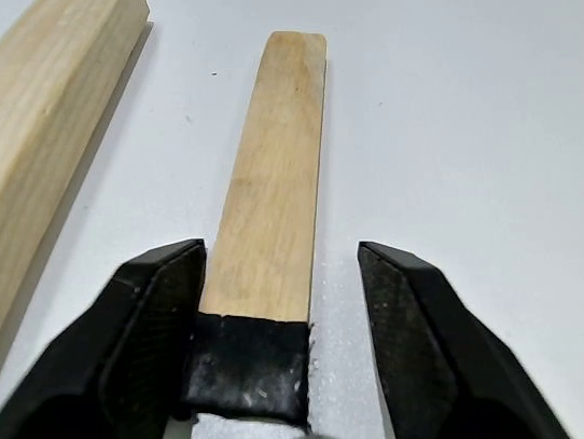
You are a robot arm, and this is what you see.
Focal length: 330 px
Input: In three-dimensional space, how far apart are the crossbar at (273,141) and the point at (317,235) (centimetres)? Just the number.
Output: 3.5
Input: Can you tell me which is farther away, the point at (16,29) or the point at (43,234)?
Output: point at (16,29)
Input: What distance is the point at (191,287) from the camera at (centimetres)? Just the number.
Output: 8.4
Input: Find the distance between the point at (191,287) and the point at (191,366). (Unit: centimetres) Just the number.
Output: 1.9
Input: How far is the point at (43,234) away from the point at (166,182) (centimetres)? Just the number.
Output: 4.2
